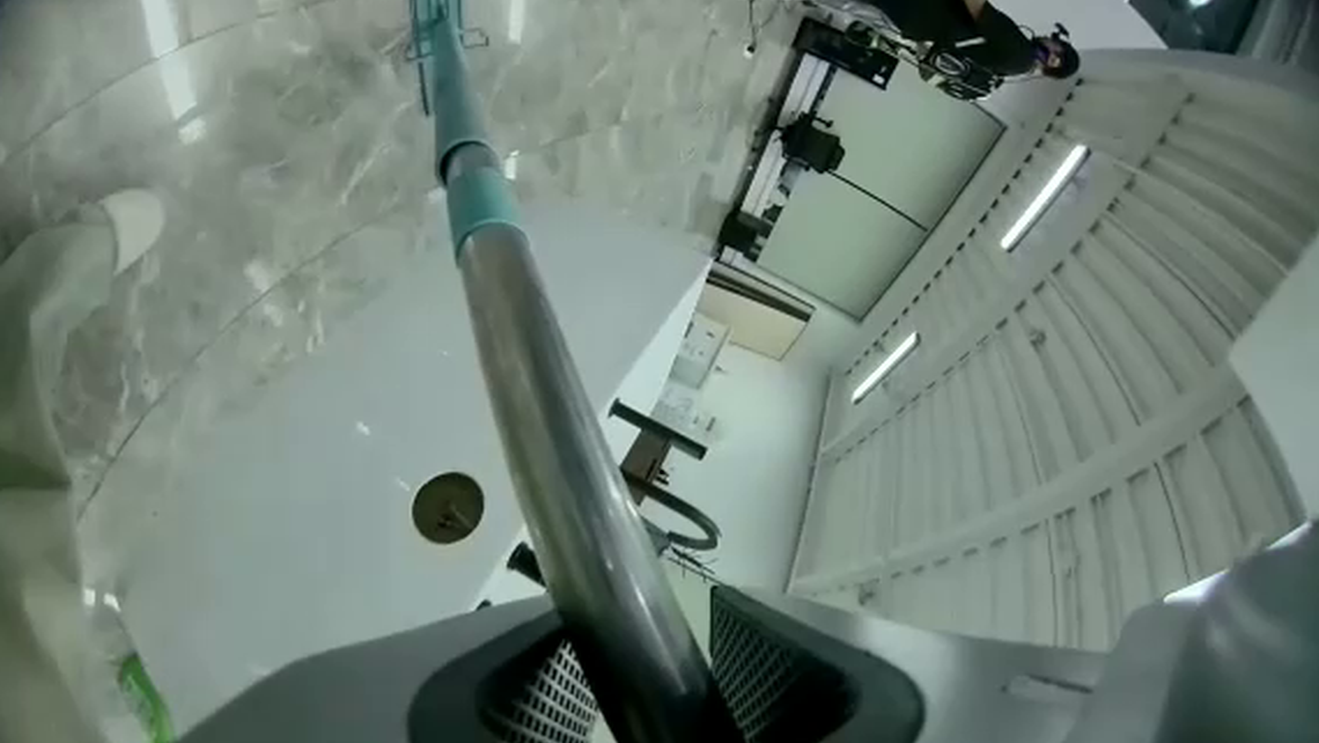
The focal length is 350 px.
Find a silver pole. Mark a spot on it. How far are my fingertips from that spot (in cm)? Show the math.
Where the fingertips would meet: at (683, 583), depth ≈ 11.0 cm
Silver pole: at (642, 658), depth ≈ 8.1 cm
Forward = object depth - fingertip depth = 8.1 - 11.0 = -2.9 cm
Right of the fingertips ≈ -1.2 cm
Down from the fingertips ≈ 0.8 cm
Straight-line distance = √(forward² + right² + down²) = √((-2.9)² + (-1.2)² + 0.8²) = 3.2 cm
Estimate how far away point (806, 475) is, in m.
4.665
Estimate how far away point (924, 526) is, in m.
2.482
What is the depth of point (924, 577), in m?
2.189
